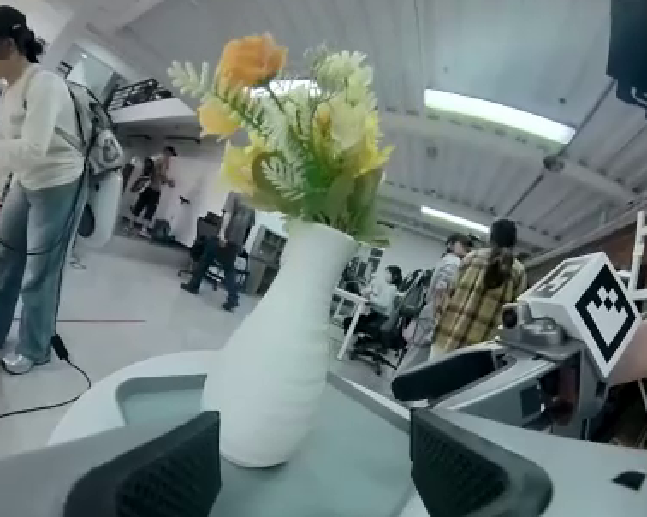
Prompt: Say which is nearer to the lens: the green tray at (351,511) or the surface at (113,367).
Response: the green tray at (351,511)

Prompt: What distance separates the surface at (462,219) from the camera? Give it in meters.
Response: 4.06 metres

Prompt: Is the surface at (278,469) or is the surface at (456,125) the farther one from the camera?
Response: the surface at (456,125)

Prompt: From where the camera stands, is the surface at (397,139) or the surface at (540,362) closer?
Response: the surface at (540,362)

